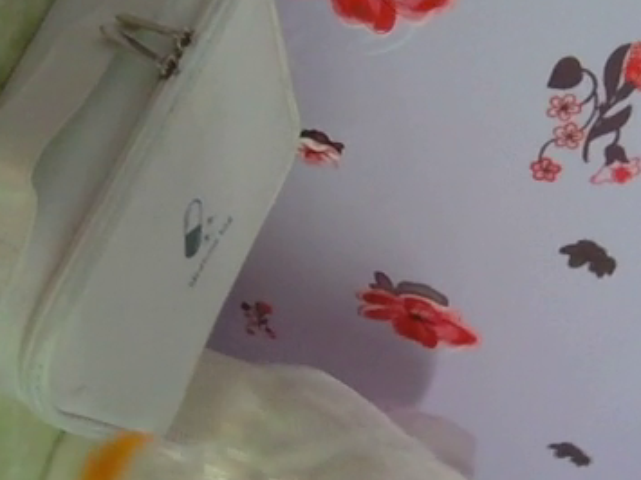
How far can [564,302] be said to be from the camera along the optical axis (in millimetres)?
612

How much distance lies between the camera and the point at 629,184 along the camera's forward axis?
0.52m

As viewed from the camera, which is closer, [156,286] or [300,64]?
[156,286]

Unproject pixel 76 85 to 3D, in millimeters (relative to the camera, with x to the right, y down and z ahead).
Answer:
(-110, -70, 312)

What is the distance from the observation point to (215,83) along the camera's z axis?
361mm

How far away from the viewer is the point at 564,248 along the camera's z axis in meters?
0.58

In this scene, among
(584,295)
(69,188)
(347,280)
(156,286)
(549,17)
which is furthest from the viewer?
(347,280)

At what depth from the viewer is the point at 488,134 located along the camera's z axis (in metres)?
0.53

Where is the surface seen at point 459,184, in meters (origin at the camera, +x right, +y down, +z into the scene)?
(0.107, -0.042, 0.570)

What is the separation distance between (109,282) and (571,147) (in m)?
0.34

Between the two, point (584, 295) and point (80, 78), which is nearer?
point (80, 78)

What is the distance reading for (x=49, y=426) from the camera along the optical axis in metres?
0.52

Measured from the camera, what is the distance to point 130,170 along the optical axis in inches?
12.33

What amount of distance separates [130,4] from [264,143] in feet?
0.47

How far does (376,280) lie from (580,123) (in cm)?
24.4

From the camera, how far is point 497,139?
532mm

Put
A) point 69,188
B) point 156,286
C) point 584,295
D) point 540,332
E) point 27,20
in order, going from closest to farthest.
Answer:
point 69,188 → point 27,20 → point 156,286 → point 584,295 → point 540,332

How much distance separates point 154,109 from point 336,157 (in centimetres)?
29.0

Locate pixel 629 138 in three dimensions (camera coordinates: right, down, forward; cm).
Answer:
(20.2, -6.7, 49.5)

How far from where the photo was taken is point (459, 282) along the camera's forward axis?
64.0 cm

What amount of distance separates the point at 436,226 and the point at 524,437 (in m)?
0.29

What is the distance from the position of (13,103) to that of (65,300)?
3.67 inches

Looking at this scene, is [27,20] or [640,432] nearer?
[27,20]
